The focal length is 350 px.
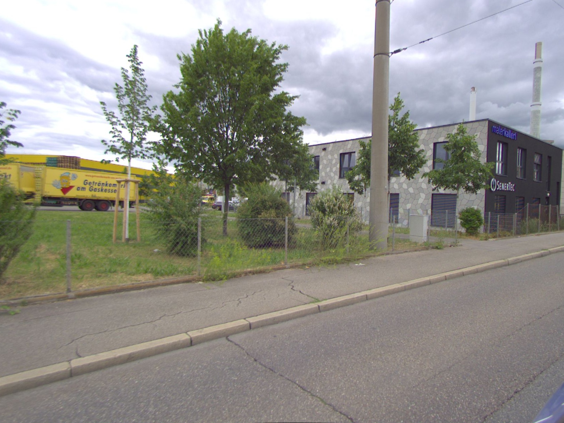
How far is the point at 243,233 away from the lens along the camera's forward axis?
1067 cm

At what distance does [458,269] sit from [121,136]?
9.32 metres

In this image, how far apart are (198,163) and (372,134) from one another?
6974 millimetres

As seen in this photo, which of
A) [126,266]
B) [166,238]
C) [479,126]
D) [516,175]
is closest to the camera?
[126,266]

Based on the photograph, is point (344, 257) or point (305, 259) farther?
point (305, 259)

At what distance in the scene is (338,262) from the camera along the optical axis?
8.17m

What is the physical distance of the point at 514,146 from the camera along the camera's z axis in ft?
84.3

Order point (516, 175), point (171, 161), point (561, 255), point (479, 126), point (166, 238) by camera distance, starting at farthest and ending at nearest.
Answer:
point (516, 175) > point (479, 126) > point (171, 161) > point (561, 255) > point (166, 238)

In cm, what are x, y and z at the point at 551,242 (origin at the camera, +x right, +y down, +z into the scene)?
(1109, 123, 1399)

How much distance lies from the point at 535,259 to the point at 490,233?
14.6 ft

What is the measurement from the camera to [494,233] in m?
15.2

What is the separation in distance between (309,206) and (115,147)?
597cm

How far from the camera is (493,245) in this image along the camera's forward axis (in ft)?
41.5

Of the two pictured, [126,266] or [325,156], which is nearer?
[126,266]

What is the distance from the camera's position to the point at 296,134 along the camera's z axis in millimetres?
16089

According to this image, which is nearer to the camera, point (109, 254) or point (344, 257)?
point (344, 257)

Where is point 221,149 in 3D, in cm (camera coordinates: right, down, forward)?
(-234, -230, 1369)

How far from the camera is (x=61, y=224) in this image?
14.8 meters

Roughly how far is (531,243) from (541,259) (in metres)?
3.89

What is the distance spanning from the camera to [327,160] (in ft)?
118

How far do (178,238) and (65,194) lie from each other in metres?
30.4

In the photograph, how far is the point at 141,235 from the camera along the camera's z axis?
40.2 feet

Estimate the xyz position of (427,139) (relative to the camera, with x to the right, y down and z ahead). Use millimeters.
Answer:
(11402, -5422, 27004)
